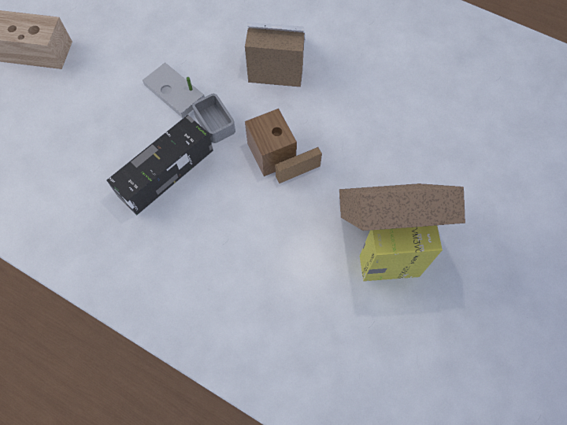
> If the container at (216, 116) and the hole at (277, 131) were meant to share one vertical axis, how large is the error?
0.13 m
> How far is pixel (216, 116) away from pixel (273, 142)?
0.16 m
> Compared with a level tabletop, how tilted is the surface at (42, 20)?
0 degrees
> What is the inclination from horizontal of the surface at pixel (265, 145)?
0 degrees
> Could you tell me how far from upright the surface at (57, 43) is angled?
0 degrees
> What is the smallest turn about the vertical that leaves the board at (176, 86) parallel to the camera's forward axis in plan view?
47 degrees
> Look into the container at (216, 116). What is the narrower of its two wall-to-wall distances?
0.04 m
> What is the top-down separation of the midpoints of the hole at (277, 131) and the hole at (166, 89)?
0.24 m
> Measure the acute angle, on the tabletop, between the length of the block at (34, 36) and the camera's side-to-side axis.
8 degrees
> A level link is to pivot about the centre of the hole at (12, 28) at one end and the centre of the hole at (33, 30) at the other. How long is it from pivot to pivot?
0.04 m
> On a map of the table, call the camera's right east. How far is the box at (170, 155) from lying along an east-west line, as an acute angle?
46 degrees
